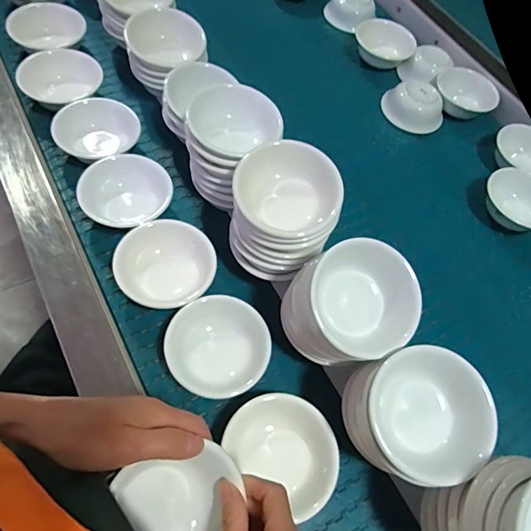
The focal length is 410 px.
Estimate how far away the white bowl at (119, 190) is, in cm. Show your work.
Edge pixels: (75, 190), (173, 190)
Physical size ~ 12.7 cm
Size in pixels = 173 - 75 = 98 px
Depth = focal length * physical size / size in pixels = 410 * 12.7 / 98 = 53.1 cm
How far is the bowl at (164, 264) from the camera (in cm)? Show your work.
Edge pixels: (112, 264), (217, 264)
Physical size ~ 12.6 cm
Size in pixels = 217 - 112 = 105 px
Depth = focal length * physical size / size in pixels = 410 * 12.6 / 105 = 49.2 cm
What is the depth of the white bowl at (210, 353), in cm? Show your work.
Edge pixels: (163, 347), (271, 347)
Physical size ~ 12.0 cm
Size in pixels = 271 - 163 = 108 px
Depth = focal length * physical size / size in pixels = 410 * 12.0 / 108 = 45.6 cm
